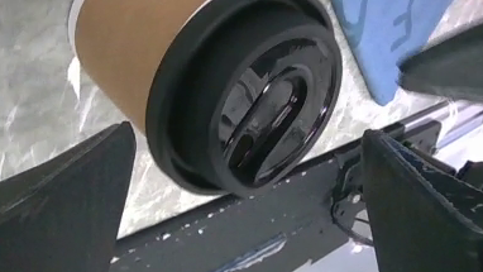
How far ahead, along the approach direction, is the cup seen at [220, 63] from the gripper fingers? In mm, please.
26 millimetres
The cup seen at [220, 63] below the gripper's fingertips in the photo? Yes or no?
no
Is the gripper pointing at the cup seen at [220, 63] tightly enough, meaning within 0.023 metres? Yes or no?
yes
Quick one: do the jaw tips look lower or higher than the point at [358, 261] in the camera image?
higher
